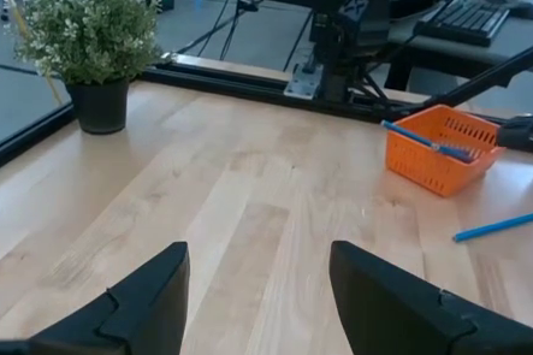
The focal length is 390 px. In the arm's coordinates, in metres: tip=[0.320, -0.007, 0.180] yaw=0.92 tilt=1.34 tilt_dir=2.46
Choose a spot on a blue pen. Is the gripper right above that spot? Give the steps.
Blue pen: at (480, 231)
Spot straight below the gripper: below the image
Gap right in the image: about 0.281 m
Gap up in the image: about 0.247 m
Image right, in the arm's axes = (cos(yaw), sin(yaw)) = (cos(0.92), sin(0.92)) = (0.606, 0.796)
Image up, in the arm's axes = (-sin(yaw), cos(yaw)) = (-0.796, 0.606)
Move = gap right * image right + gap up * image up = 0.281 * (0.606, 0.796) + 0.247 * (-0.796, 0.606) = (-0.026, 0.373) m
New position = tip + move = (0.320, -0.007) + (-0.026, 0.373) = (0.294, 0.366) m
Distance to move = sqrt((-0.026)^2 + 0.373^2) = 0.374 m
Lined up (within 0.02 m)? 0.374 >= 0.02, so no
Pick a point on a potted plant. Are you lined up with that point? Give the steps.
Potted plant: at (87, 43)
Spot straight below the gripper: below the image
Gap right in the image: about -0.165 m
Gap up in the image: about 0.376 m
Image right, in the arm's axes = (cos(yaw), sin(yaw)) = (cos(0.92), sin(0.92)) = (0.606, 0.796)
Image up, in the arm's axes = (-sin(yaw), cos(yaw)) = (-0.796, 0.606)
Move = gap right * image right + gap up * image up = -0.165 * (0.606, 0.796) + 0.376 * (-0.796, 0.606) = (-0.399, 0.097) m
New position = tip + move = (0.320, -0.007) + (-0.399, 0.097) = (-0.079, 0.090) m
Distance to move = sqrt((-0.399)^2 + 0.097^2) = 0.411 m
Lined up (within 0.02 m)? 0.411 >= 0.02, so no
